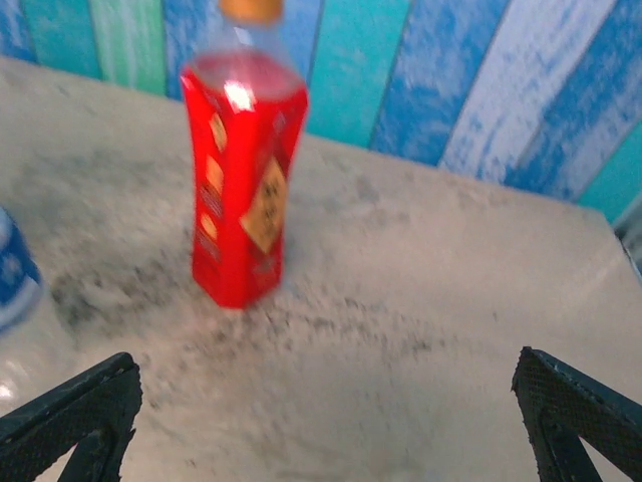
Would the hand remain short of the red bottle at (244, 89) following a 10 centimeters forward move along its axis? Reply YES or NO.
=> YES
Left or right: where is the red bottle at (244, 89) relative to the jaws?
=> I'm going with left.
